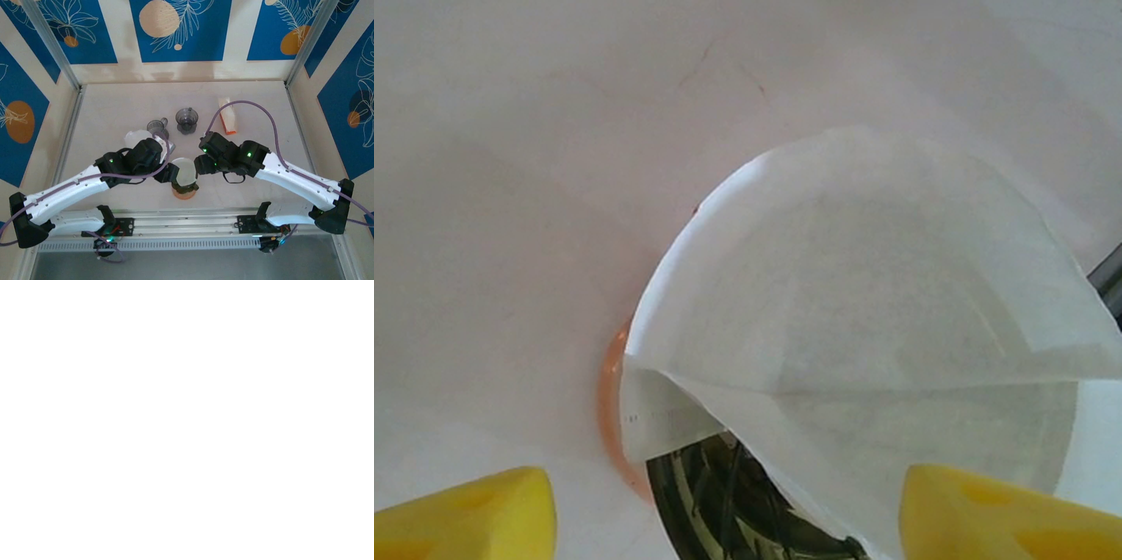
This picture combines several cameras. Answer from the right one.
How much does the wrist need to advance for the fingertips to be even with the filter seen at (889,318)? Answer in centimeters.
About 7.4 cm.

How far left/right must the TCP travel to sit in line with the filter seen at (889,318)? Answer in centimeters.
Right: 4.4 cm.

